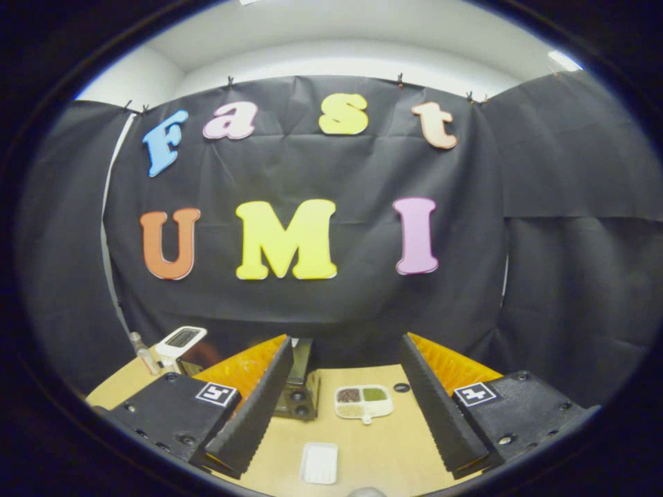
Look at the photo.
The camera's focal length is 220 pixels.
please estimate depth for the toaster oven at (x=299, y=387)
I need it in mm. No need to be exact. Answer in JSON.
Answer: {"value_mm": 369}
Can you tell if pixel (x=340, y=417) is closer to the camera than pixel (x=376, y=374)? Answer in JSON.
Answer: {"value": true}
How far do you reckon the toaster oven at (x=299, y=387) is from pixel (x=376, y=374)? I need it in mm. No need to be exact. Answer in JSON.
Answer: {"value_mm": 380}
